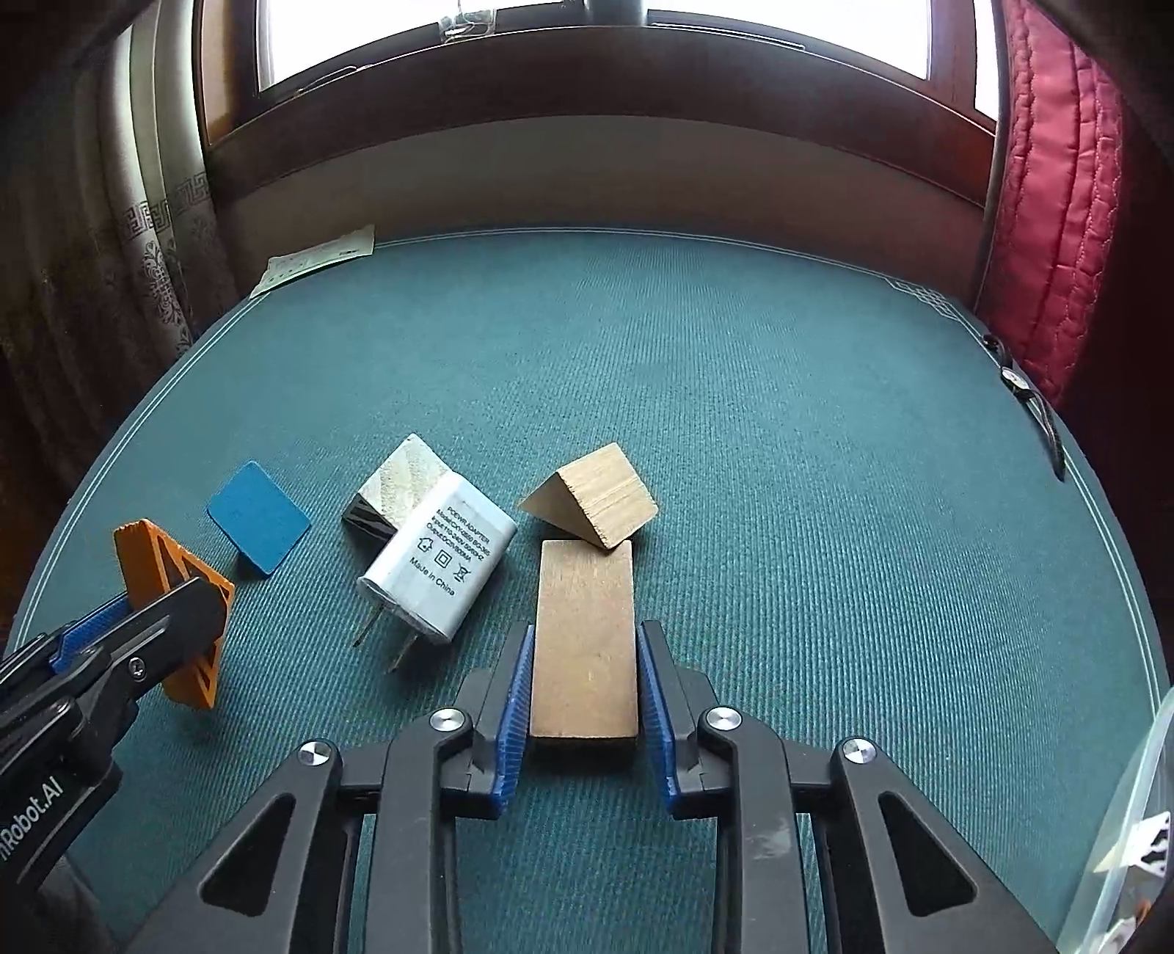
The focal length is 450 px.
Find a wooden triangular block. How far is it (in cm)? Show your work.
Pixel: (591, 503)
Opposite edges: (562, 467), (620, 544)
Size in pixels = √((620 - 562)² + (544 - 467)²) = 96 px
True size ≈ 2.8 cm
Distance = focal length × true size / size in pixels = 450 × 2.8 / 96 = 13.1 cm
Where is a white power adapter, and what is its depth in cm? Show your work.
Pixel: (437, 566)
Opposite edges: (401, 525), (483, 587)
Size in pixels = √((483 - 401)² + (587 - 525)²) = 103 px
True size ≈ 2.9 cm
Distance = focal length × true size / size in pixels = 450 × 2.9 / 103 = 12.7 cm
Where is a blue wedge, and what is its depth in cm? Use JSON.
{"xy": [257, 525], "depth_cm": 14.0}
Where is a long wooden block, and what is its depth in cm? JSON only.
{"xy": [584, 646], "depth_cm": 11.3}
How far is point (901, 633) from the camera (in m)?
0.124
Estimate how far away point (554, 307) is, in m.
0.256
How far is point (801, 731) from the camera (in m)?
0.109
